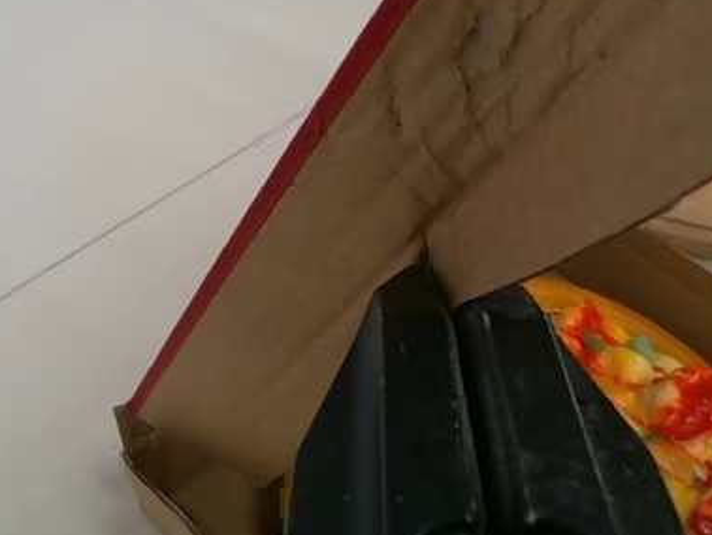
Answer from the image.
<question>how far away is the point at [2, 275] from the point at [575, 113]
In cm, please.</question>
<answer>Approx. 23 centimeters.</answer>
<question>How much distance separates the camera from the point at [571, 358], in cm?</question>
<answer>Approx. 7 centimeters.</answer>
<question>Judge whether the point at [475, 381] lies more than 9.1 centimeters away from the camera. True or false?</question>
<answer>False.</answer>
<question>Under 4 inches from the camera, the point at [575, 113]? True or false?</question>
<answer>True.</answer>
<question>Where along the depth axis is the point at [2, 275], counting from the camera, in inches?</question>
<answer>Approx. 10 inches.</answer>
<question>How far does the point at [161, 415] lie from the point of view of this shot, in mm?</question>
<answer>Approx. 192 millimeters.</answer>
